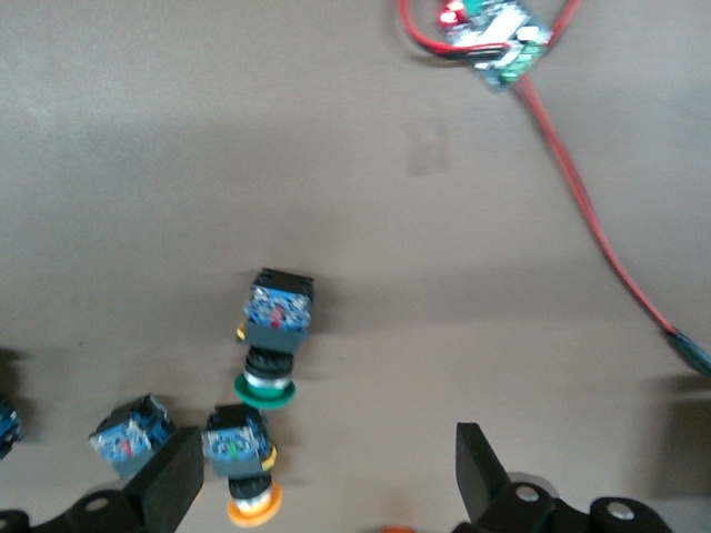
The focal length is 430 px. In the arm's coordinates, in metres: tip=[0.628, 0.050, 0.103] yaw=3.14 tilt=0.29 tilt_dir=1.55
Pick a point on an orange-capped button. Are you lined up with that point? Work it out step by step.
Orange-capped button: pixel (241, 460)
Going straight down, the gripper lands at: (343, 302)
Error right in the image ~ -0.069 m
Error up in the image ~ -0.100 m
Image right, in the arm's axes = (cos(yaw), sin(yaw)) = (cos(3.14), sin(3.14)) = (-1.000, 0.002)
Image up, in the arm's axes = (-sin(yaw), cos(yaw)) = (-0.002, -1.000)
Move = error right * image right + error up * image up = -0.069 * (-1.000, 0.002) + (-0.100) * (-0.002, -1.000) = (0.069, 0.100) m
Target = tip + move = (0.628, 0.050) + (0.069, 0.100) = (0.697, 0.150) m
Length of the move = sqrt(0.069**2 + 0.100**2) = 0.121 m
Lined up (within 0.02 m)? 0.121 >= 0.02, so no
